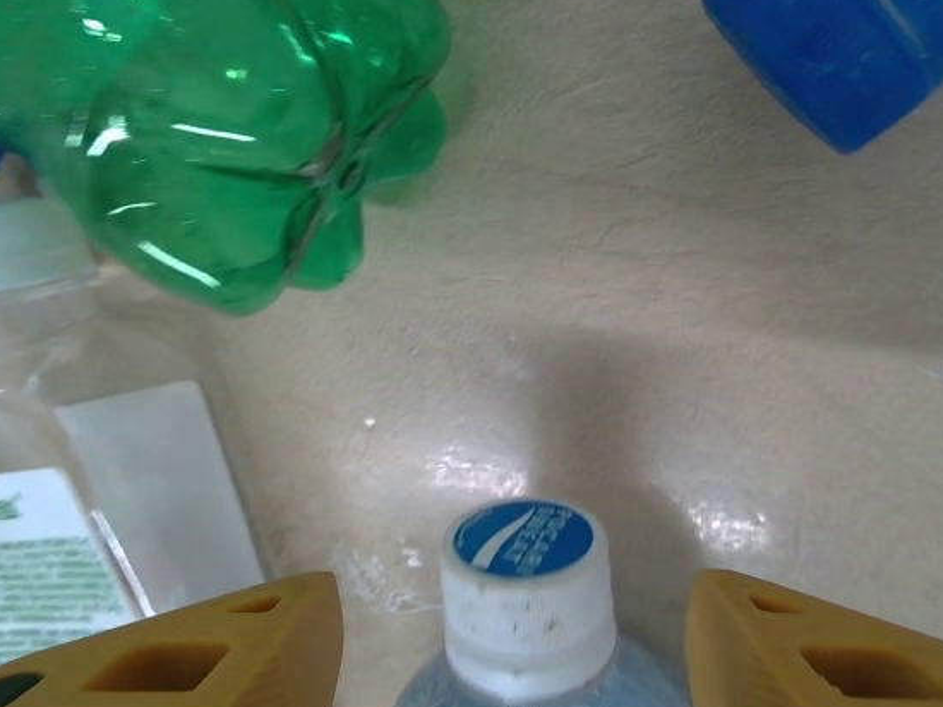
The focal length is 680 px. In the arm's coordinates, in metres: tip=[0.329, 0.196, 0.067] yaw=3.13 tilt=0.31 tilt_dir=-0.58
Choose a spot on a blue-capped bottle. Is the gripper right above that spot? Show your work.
Blue-capped bottle: pixel (535, 688)
Going straight down, the gripper lands at: (554, 512)
Error right in the image ≈ 0.000 m
Error up in the image ≈ -0.024 m
Image right, in the arm's axes = (cos(yaw), sin(yaw)) = (cos(3.13), sin(3.13)) = (-1.000, 0.012)
Image up, in the arm's axes = (-sin(yaw), cos(yaw)) = (-0.012, -1.000)
Move = error right · image right + error up · image up = 0.000 · (-1.000, 0.012) + (-0.024) · (-0.012, -1.000) = (0.000, 0.024) m
Target = tip + move = (0.329, 0.196) + (0.000, 0.024) = (0.329, 0.220) m
Distance to move = √(0.000² + 0.024²) = 0.024 m
Lined up (within 0.02 m)? 0.024 ≥ 0.02, so no
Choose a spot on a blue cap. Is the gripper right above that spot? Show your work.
Blue cap: pixel (851, 35)
Going straight down, the gripper lands at: (554, 512)
Error right in the image ≈ 0.035 m
Error up in the image ≈ 0.073 m
Image right, in the arm's axes = (cos(yaw), sin(yaw)) = (cos(3.13), sin(3.13)) = (-1.000, 0.012)
Image up, in the arm's axes = (-sin(yaw), cos(yaw)) = (-0.012, -1.000)
Move = error right · image right + error up · image up = 0.035 · (-1.000, 0.012) + 0.073 · (-0.012, -1.000) = (-0.036, -0.073) m
Target = tip + move = (0.329, 0.196) + (-0.036, -0.073) = (0.293, 0.123) m
Distance to move = √((-0.036)² + (-0.073)²) = 0.081 m
Lined up (within 0.02 m)? 0.081 ≥ 0.02, so no
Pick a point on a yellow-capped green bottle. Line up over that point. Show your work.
Yellow-capped green bottle: pixel (211, 100)
Going straight down, the gripper lands at: (554, 512)
Error right in the image ≈ -0.042 m
Error up in the image ≈ 0.067 m
Image right, in the arm's axes = (cos(yaw), sin(yaw)) = (cos(3.13), sin(3.13)) = (-1.000, 0.012)
Image up, in the arm's axes = (-sin(yaw), cos(yaw)) = (-0.012, -1.000)
Move = error right · image right + error up · image up = -0.042 · (-1.000, 0.012) + 0.067 · (-0.012, -1.000) = (0.041, -0.068) m
Target = tip + move = (0.329, 0.196) + (0.041, -0.068) = (0.370, 0.128) m
Distance to move = √(0.041² + (-0.068)²) = 0.079 m
Lined up to begin with (within 0.02 m)? 0.079 ≥ 0.02, so no
